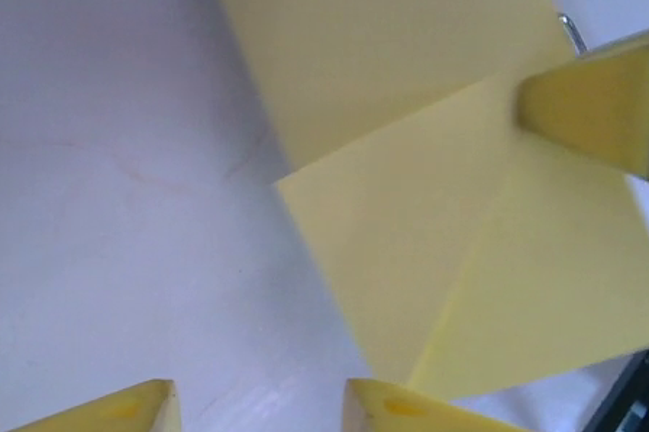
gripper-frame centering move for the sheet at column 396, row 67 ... 1.7 inches right, 1.2 inches up
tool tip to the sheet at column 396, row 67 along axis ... 4.5 inches
